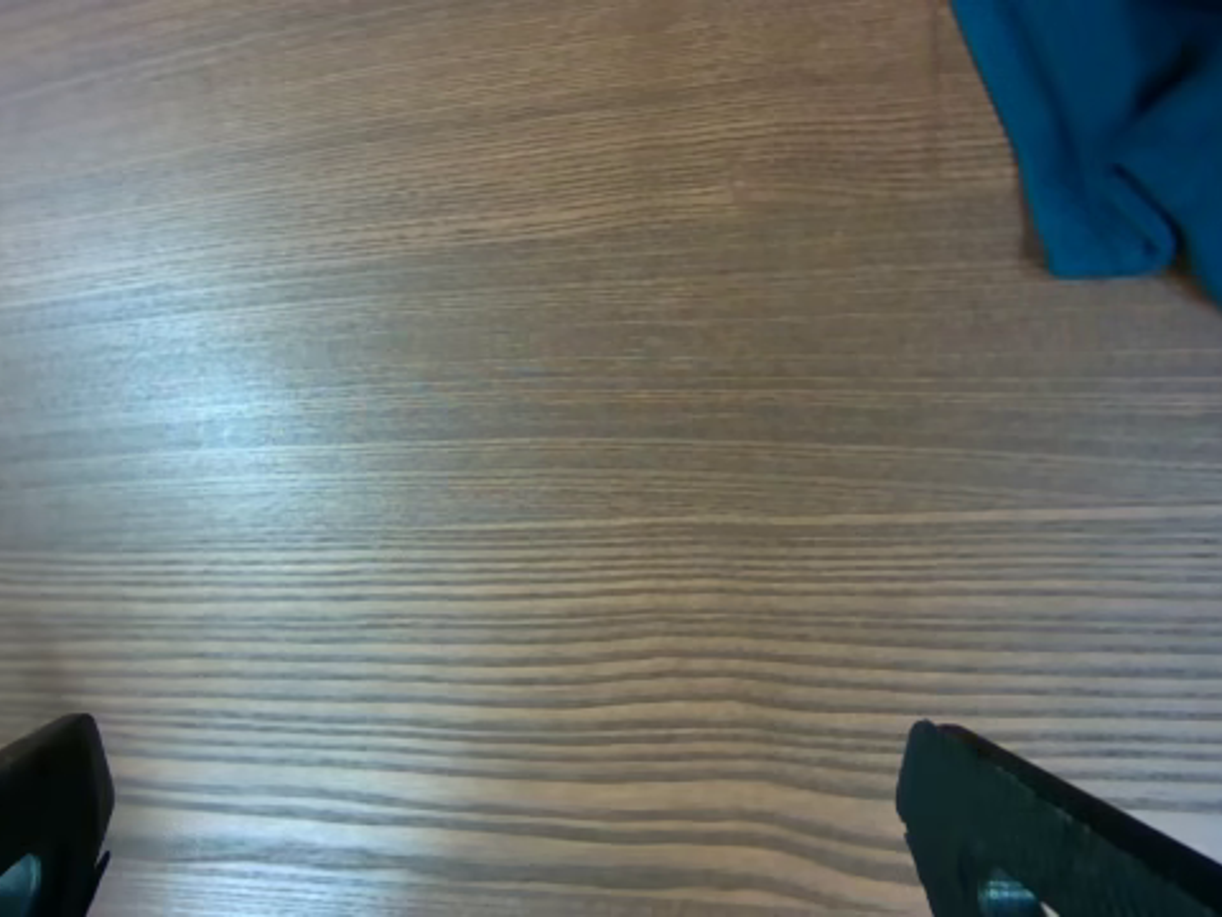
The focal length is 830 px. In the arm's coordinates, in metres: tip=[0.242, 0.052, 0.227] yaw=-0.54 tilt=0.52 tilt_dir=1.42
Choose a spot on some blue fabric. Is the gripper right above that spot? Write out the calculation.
Blue fabric: at (1167, 98)
Spot straight below the gripper: (650, 575)
Error right in the image: about 0.169 m
Error up in the image: about 0.162 m
Image right, in the arm's axes = (cos(yaw), sin(yaw)) = (cos(-0.54), sin(-0.54)) = (0.858, -0.514)
Image up, in the arm's axes = (-sin(yaw), cos(yaw)) = (0.514, 0.858)
Move = error right * image right + error up * image up = 0.169 * (0.858, -0.514) + 0.162 * (0.514, 0.858) = (0.228, 0.052) m
Target = tip + move = (0.242, 0.052) + (0.228, 0.052) = (0.470, 0.104) m
Distance to move = sqrt(0.228^2 + 0.052^2) = 0.234 m
Lined up (within 0.02 m)? 0.234 >= 0.02, so no
